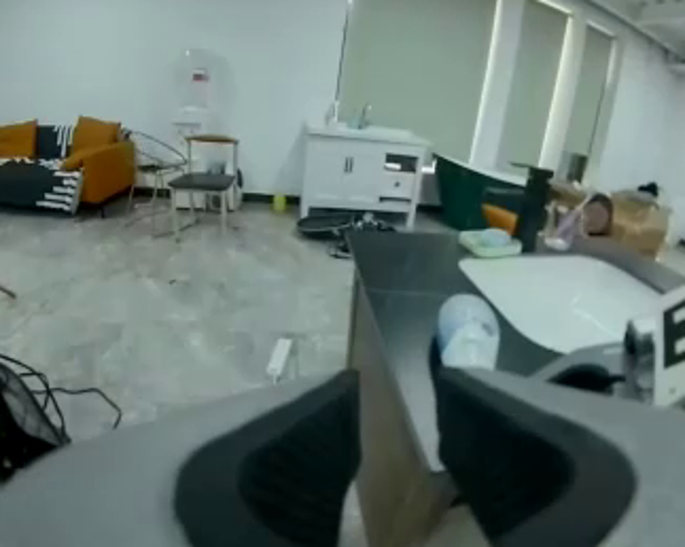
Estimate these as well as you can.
Give a pixel on a bottle, and its distance along the optical axis in m. Answer in JSON. -> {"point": [469, 333], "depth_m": 0.30}
Between the point at [191, 111] and the point at [588, 365], which is at greater depth? Answer in JSON. -> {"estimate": "point at [191, 111]"}
Depth of the point at [488, 268] from the viewer? Measure in m. Answer in JSON. -> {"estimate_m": 0.54}
